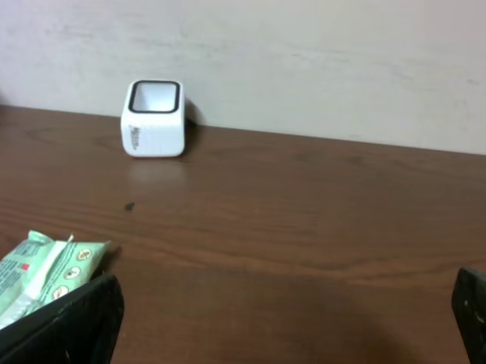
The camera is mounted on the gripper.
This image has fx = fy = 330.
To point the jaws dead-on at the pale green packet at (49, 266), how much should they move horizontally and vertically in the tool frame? left 19.2 cm, down 10.5 cm
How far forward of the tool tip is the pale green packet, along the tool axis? 14.1 cm
